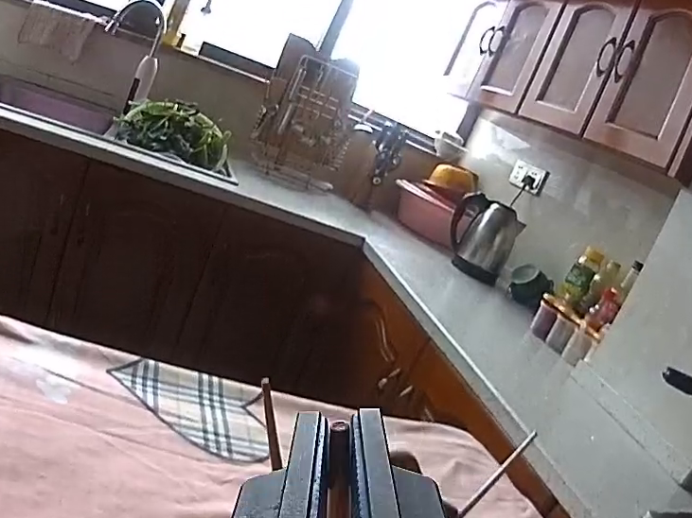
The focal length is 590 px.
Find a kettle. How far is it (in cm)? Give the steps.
Location: (493, 227)
Edge pixels: (452, 221), (510, 252)
Span in the image = √((510 − 452)² + (252 − 221)²) = 66 px
Actual span ≈ 19.7 cm
Distance from the camera = focal length × actual span ÷ span in the image = 590 × 19.7 ÷ 66 = 176.1 cm
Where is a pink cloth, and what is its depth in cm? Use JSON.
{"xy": [57, 470], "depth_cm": 44.1}
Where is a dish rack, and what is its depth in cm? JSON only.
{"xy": [304, 129], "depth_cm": 175.4}
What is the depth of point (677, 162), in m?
0.98
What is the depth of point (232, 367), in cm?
159.9
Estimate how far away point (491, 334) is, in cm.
119.0
